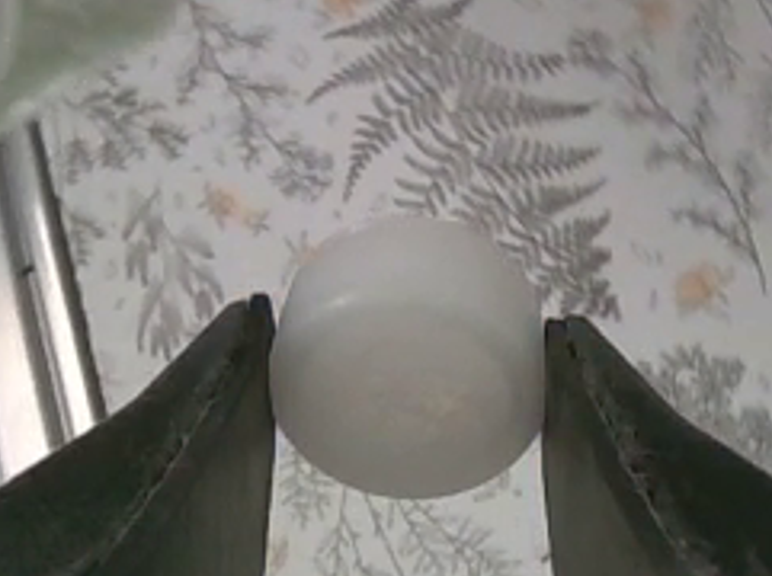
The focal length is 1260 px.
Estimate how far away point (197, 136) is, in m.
0.497
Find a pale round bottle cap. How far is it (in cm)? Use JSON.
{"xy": [408, 328], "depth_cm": 13.5}
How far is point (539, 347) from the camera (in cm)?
14.2
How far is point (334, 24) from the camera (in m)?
0.504
